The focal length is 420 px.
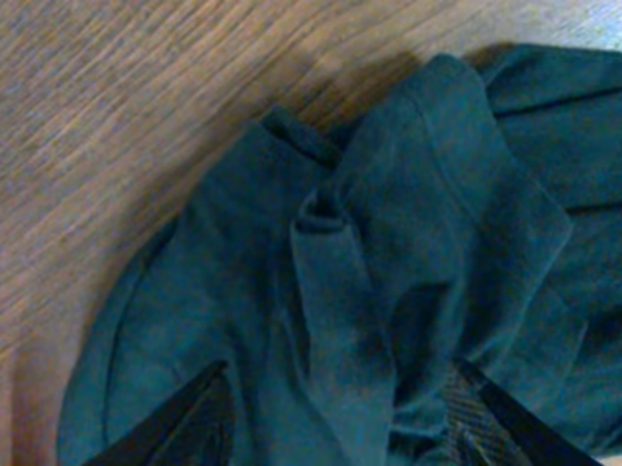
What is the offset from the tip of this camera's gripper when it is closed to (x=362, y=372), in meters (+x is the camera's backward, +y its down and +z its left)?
(-0.001, -0.002, -0.005)

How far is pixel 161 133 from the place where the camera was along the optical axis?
149 mm

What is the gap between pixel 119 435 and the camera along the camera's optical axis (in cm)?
14.7

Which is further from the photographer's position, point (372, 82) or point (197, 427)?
point (372, 82)

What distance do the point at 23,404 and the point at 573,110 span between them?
25.0 cm

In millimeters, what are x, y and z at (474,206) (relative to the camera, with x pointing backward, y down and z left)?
(-128, -8, -51)

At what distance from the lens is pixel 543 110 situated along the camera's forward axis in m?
0.134

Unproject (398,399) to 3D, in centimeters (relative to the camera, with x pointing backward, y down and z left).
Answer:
(-13.2, 5.3, -2.8)

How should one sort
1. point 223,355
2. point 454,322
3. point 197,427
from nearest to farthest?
1. point 197,427
2. point 454,322
3. point 223,355

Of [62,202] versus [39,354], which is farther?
[39,354]

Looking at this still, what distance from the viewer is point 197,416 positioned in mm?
74

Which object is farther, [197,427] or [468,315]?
[468,315]

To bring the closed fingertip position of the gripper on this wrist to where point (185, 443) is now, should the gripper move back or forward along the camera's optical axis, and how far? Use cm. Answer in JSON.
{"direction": "back", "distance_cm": 2.5}

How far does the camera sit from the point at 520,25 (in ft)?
0.431

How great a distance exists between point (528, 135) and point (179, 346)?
5.33 inches

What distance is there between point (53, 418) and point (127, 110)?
14.4cm

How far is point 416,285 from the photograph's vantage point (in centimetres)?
12.3

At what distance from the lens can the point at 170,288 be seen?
13.4 cm

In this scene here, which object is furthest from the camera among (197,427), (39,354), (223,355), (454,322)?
(39,354)

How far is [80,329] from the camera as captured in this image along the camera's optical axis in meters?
0.178

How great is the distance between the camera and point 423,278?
0.122 metres

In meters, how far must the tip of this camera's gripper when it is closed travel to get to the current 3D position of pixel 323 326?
0.013

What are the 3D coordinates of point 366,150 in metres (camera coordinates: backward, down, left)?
(-0.113, -0.022, -0.015)

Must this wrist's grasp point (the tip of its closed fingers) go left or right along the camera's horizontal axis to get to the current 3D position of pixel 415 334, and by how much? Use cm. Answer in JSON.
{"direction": "right", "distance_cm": 2.5}

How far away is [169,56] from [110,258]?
0.257ft

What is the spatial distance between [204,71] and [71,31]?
0.139ft

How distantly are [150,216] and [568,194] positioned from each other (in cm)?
15.2
